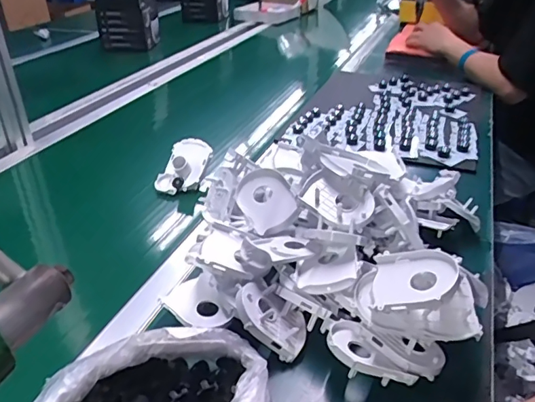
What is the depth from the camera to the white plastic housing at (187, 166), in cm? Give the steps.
Edge pixels: (197, 138), (171, 195)
True span parallel to the image plane ≈ 10.2 cm
Span in pixels = √((197 - 171)² + (195 - 138)²) = 63 px
Focal length ≈ 490 px
Distance from the camera = focal length · true span / span in pixels = 490 · 10.2 / 63 = 79.3 cm
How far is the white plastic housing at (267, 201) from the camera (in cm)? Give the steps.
Edge pixels: (248, 173), (284, 228)
True span parallel to the image plane ≈ 8.2 cm
Span in pixels = √((284 - 248)² + (228 - 173)²) = 66 px
Distance from the camera = focal length · true span / span in pixels = 490 · 8.2 / 66 = 60.9 cm
